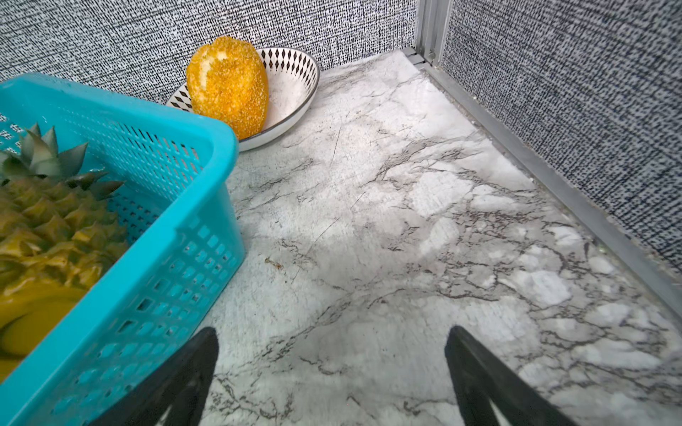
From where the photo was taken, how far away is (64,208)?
0.162 m

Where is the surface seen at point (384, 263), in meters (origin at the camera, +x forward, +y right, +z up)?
(0.187, 0.041, -0.041)

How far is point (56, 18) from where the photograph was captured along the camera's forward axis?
0.281 metres

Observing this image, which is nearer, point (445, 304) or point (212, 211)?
point (212, 211)

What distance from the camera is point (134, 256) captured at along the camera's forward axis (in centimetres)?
9.6

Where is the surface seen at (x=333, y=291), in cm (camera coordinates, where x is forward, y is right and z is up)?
(18.1, 0.1, -6.0)

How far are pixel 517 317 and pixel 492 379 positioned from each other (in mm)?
113

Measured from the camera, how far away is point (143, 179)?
0.805 feet

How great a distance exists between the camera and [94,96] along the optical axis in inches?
7.36

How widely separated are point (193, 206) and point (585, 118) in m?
0.331

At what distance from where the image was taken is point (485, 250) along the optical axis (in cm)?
18.1

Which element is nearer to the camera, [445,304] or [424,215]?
[445,304]

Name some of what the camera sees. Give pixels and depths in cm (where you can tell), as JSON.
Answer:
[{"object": "pineapple", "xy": [48, 222]}, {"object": "basket", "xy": [177, 236], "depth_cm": 10.2}, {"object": "patterned bowl", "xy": [295, 85], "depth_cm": 33.0}]

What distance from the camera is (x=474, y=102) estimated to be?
334 millimetres

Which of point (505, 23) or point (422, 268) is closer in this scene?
point (422, 268)

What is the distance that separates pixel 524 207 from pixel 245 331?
0.238m

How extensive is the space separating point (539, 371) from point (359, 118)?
260 mm

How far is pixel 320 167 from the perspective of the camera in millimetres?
256
